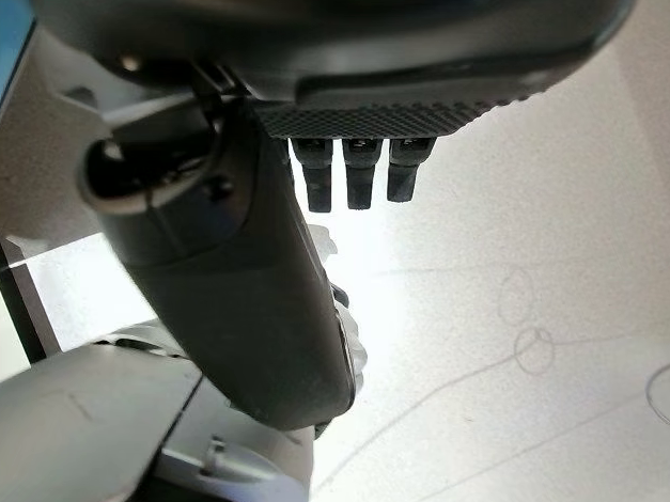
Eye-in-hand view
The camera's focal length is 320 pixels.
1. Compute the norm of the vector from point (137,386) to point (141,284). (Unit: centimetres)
6.4 cm
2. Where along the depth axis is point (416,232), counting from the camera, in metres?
0.587 m
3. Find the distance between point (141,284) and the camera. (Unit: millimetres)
60 mm
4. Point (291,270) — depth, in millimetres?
65 mm
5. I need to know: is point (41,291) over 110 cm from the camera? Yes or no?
no
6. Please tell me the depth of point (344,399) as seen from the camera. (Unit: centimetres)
9.4 cm
